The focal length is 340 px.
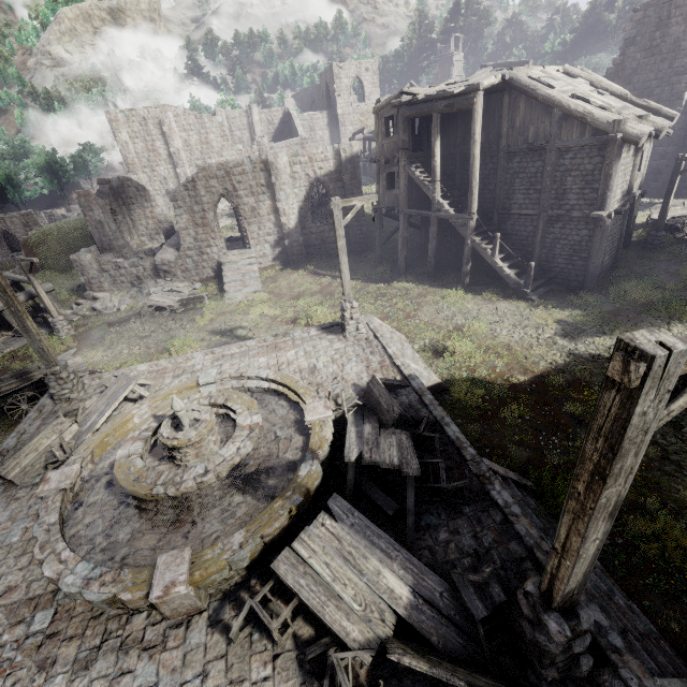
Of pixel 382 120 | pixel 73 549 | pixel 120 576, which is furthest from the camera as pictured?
pixel 382 120

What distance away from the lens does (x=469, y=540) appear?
602cm

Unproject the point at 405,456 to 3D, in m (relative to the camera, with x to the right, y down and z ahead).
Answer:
(1.24, 2.27, 6.89)

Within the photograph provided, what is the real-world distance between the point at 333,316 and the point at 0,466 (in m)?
13.0

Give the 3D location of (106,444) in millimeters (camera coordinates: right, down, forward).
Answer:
(-5932, 2542, 8609)

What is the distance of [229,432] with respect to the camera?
7.94 m

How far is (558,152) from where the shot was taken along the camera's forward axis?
50.9 ft

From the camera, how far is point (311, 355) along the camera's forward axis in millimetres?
12078

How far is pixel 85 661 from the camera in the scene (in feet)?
17.1

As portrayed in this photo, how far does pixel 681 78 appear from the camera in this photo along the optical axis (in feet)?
67.5

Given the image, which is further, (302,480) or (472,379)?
(472,379)

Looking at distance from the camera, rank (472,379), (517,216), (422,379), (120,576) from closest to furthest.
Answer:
1. (120,576)
2. (422,379)
3. (472,379)
4. (517,216)

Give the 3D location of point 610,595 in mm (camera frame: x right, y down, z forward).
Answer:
(4474, 4222, 5762)

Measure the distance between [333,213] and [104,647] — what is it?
1108cm

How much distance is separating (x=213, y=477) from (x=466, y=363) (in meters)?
9.69

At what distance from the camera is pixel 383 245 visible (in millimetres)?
26281

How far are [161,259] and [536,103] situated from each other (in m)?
23.6

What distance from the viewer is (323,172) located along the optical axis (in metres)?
24.4

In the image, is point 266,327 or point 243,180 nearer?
point 266,327

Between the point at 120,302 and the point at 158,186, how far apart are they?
892 inches

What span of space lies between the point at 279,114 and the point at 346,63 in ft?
34.8

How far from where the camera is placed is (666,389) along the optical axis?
240 cm

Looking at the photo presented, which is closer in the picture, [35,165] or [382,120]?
[382,120]
